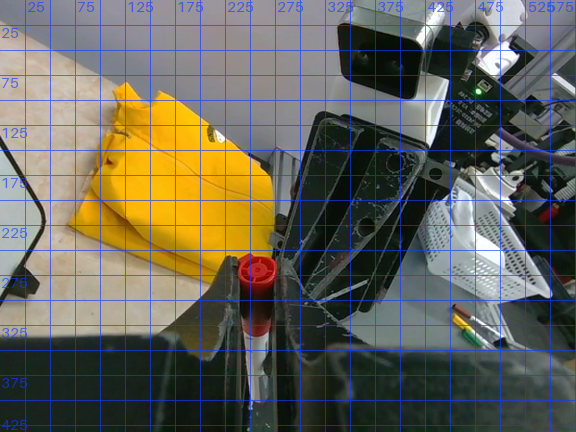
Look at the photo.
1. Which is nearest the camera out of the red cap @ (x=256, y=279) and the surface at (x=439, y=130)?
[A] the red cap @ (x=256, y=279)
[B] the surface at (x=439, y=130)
[A] the red cap @ (x=256, y=279)
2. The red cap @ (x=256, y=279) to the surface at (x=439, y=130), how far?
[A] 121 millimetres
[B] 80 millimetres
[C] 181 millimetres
[C] 181 millimetres
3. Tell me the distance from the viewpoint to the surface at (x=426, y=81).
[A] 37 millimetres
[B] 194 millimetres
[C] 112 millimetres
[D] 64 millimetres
[B] 194 millimetres
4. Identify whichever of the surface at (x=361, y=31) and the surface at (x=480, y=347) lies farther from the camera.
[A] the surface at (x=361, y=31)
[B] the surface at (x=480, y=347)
[B] the surface at (x=480, y=347)
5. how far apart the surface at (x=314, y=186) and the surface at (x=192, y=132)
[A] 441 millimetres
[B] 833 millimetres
[A] 441 millimetres
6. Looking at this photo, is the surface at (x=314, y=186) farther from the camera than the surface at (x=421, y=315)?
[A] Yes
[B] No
[B] No
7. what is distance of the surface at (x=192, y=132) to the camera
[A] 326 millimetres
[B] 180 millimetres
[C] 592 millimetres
[C] 592 millimetres
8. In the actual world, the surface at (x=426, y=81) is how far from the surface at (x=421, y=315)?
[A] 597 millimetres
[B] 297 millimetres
[A] 597 millimetres
